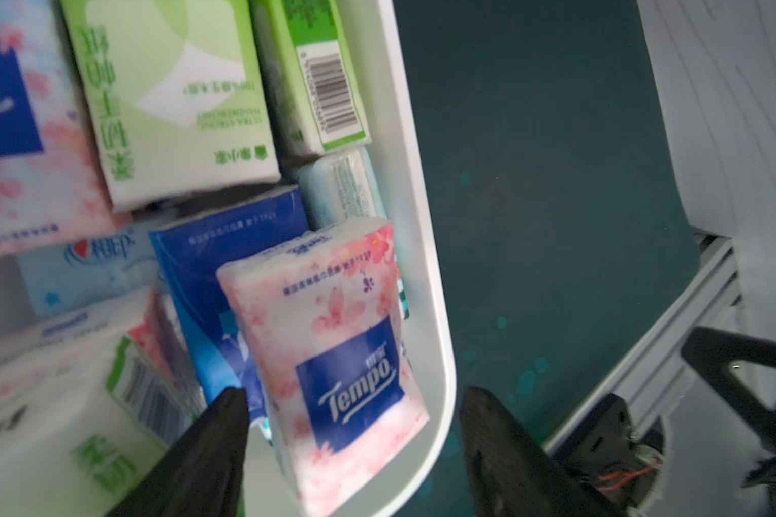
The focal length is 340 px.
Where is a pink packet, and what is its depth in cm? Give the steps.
Position in the image: (337, 321)
Endpoints: (265, 395), (403, 348)
Apparent size = sqrt((403 - 265)^2 + (395 - 348)^2) = 146 px
Physical size ≈ 4.4 cm
Distance from the camera = focal length * physical size / apparent size = 340 * 4.4 / 146 = 10.2 cm
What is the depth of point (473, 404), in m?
0.090
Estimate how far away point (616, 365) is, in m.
0.298
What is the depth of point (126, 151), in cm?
9.5
